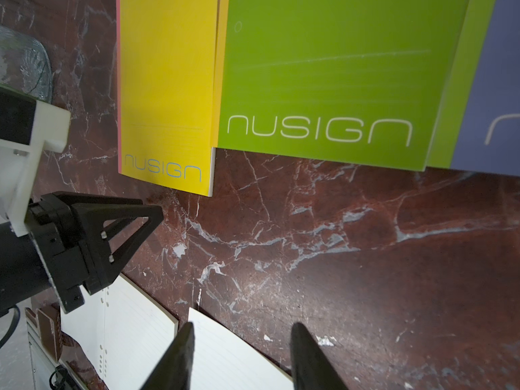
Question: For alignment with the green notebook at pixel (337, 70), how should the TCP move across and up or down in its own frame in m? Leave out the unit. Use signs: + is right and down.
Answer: +0.056, -0.093

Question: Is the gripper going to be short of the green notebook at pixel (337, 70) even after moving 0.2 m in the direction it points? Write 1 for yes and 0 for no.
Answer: 0

